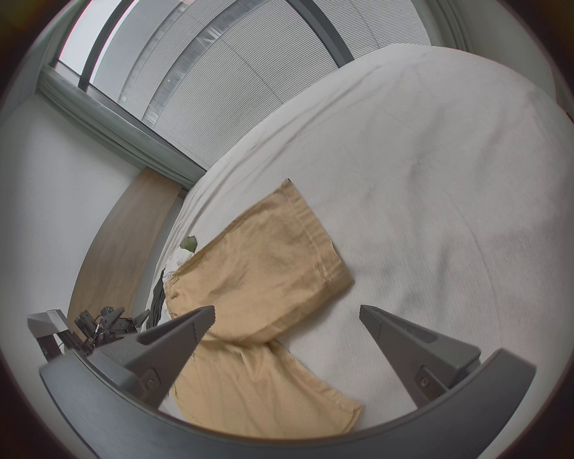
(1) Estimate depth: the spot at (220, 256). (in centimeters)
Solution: Depth: 33.9 cm.
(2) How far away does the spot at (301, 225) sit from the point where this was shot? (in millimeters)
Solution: It's roughly 227 mm from the lens.
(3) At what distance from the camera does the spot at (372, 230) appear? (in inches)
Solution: Roughly 6.2 in.
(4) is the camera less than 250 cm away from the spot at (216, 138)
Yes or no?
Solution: yes
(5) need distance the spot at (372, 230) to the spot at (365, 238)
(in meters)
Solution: That's roughly 0.012 m.
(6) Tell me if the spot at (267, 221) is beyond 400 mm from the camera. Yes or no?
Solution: no
